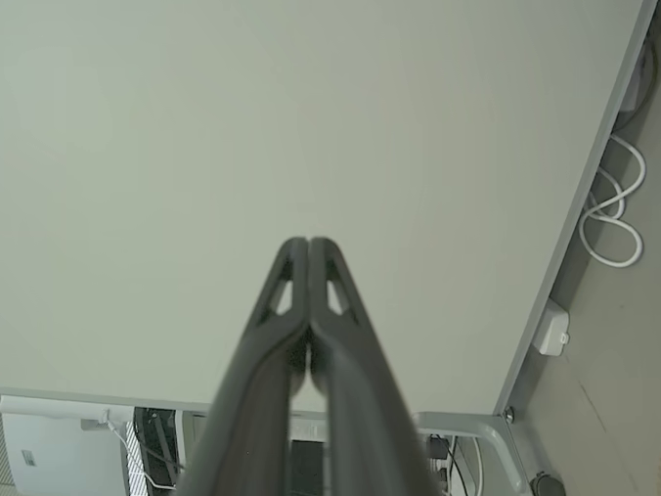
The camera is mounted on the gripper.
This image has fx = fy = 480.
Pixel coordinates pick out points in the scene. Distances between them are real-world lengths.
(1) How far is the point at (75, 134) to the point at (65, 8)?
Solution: 17.6 cm.
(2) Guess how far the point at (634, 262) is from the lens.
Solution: 73.7 cm.
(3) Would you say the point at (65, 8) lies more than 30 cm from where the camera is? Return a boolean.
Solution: True
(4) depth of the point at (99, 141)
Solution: 69.8 cm.
